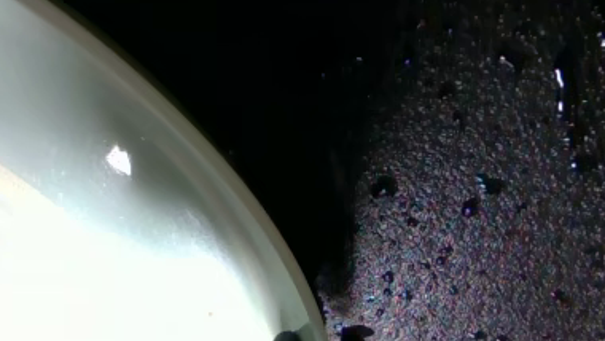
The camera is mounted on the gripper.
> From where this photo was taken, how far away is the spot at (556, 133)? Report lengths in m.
0.083
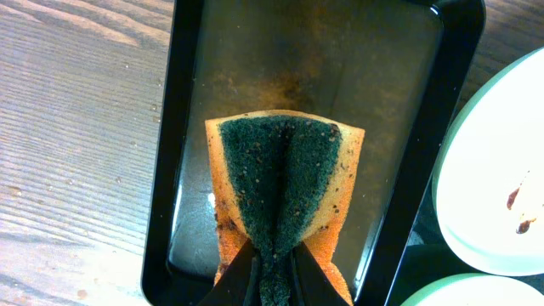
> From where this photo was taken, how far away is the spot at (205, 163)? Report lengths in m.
0.225
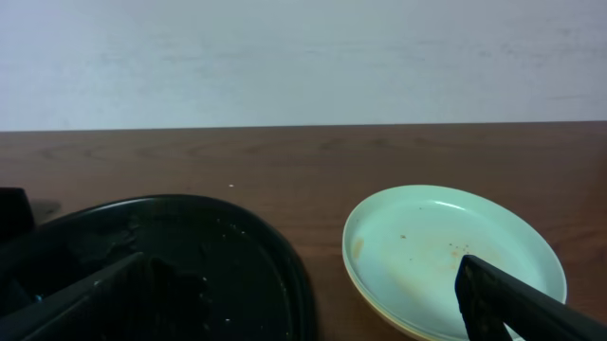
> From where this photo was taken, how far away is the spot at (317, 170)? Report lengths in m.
0.480
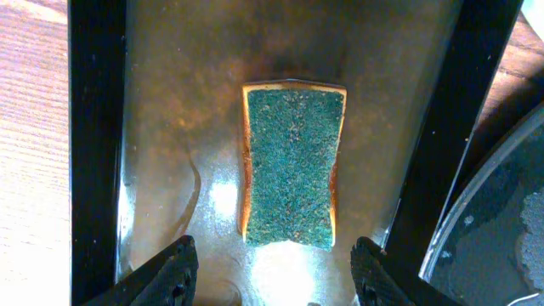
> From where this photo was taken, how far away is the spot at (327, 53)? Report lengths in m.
0.156
